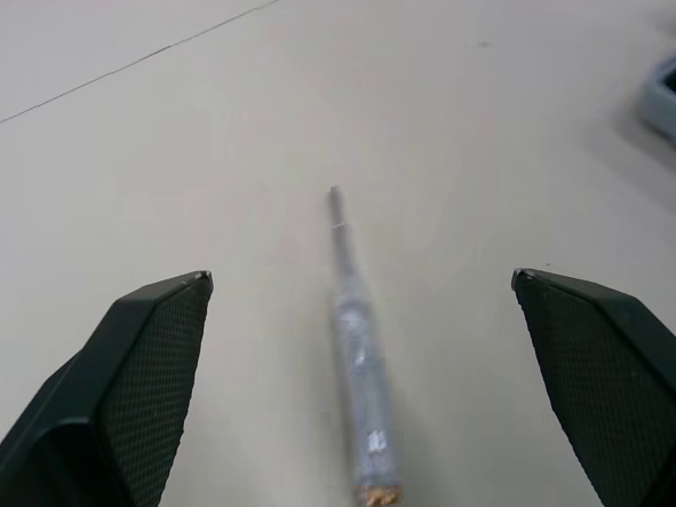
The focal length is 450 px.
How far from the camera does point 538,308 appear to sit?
94 millimetres

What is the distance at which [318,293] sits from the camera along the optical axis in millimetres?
176

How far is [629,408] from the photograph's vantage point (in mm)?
66

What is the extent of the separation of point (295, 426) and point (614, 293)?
0.106 meters

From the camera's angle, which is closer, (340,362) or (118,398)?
(118,398)

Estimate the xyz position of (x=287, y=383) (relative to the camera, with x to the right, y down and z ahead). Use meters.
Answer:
(-0.018, 0.045, 0.156)

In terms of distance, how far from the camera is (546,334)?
90 mm

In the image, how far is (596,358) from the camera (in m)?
0.073

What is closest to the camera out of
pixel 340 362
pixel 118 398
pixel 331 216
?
pixel 118 398

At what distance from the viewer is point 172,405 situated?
7.7 centimetres

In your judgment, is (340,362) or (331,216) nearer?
(340,362)

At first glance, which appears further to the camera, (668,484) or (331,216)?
(331,216)

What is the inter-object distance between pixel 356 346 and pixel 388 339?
1.2 centimetres

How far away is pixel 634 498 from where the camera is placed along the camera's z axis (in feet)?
0.214

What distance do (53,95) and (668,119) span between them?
1.114 feet

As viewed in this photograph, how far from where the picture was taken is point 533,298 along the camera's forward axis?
0.095 metres

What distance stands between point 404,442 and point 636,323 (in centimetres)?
8.7

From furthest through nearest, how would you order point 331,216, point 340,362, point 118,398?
point 331,216, point 340,362, point 118,398

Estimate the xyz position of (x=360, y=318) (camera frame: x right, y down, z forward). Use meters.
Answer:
(0.008, 0.024, 0.167)

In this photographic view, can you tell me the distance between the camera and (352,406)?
0.490 ft

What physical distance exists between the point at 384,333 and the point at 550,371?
0.078m

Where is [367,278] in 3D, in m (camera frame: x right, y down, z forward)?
(0.011, 0.010, 0.176)

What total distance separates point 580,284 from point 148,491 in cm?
8.3
